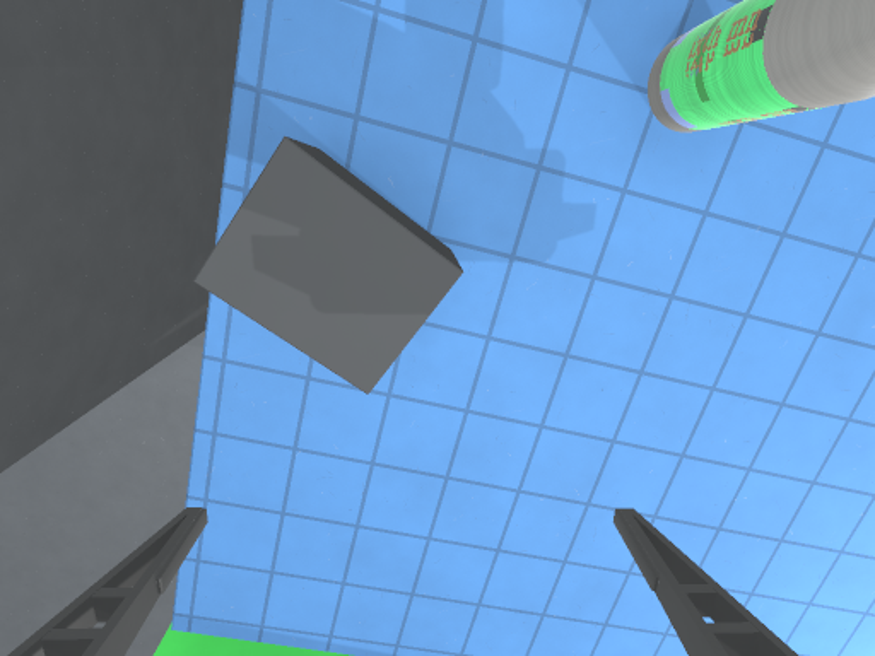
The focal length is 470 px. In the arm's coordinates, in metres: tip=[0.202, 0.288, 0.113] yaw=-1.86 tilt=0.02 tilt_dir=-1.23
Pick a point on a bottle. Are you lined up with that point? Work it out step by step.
Bottle: at (766, 64)
Where the gripper would land: (414, 301)
Offset right in the picture ≈ 0.139 m
Offset up in the picture ≈ 0.126 m
Picture right, in the arm's axes = (cos(yaw), sin(yaw)) = (cos(-1.86), sin(-1.86)) = (-0.285, -0.958)
Picture up, in the arm's axes = (-sin(yaw), cos(yaw)) = (0.958, -0.285)
Move = offset right × picture right + offset up × picture up = 0.139 × (-0.285, -0.958) + 0.126 × (0.958, -0.285) = (0.081, -0.169) m
Target = tip + move = (0.202, 0.288) + (0.081, -0.169) = (0.283, 0.119) m
Length of the move = √(0.081² + (-0.169)²) = 0.187 m
Lined up (within 0.02 m)? 0.187 ≥ 0.02, so no
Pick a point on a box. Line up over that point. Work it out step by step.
Box: at (328, 265)
Where the gripper would land: (414, 301)
Offset right in the picture ≈ -0.040 m
Offset up in the picture ≈ 0.037 m
Picture right, in the arm's axes = (cos(yaw), sin(yaw)) = (cos(-1.86), sin(-1.86)) = (-0.285, -0.958)
Picture up, in the arm's axes = (-sin(yaw), cos(yaw)) = (0.958, -0.285)
Move = offset right × picture right + offset up × picture up = -0.040 × (-0.285, -0.958) + 0.037 × (0.958, -0.285) = (0.047, 0.028) m
Target = tip + move = (0.202, 0.288) + (0.047, 0.028) = (0.249, 0.316) m
Length of the move = √(0.047² + 0.028²) = 0.055 m
Lined up before moving (within 0.02 m)? 0.055 ≥ 0.02, so no
